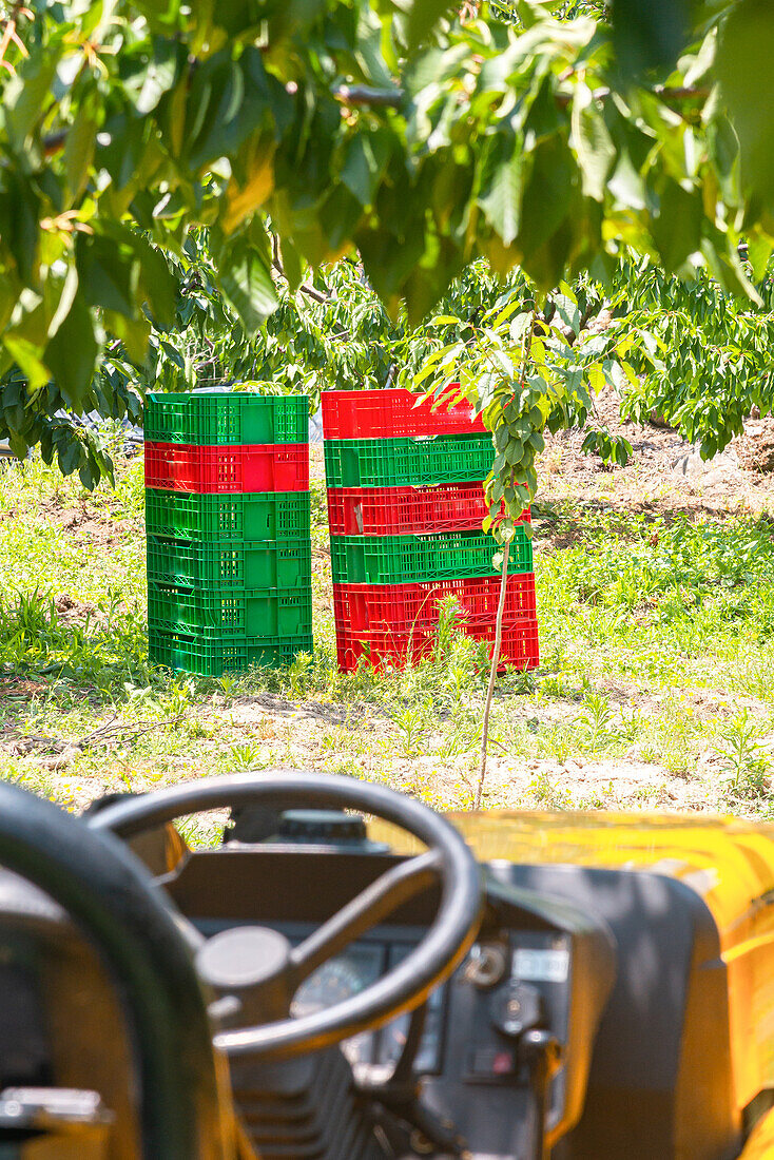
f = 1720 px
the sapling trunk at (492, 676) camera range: 428.5 centimeters.
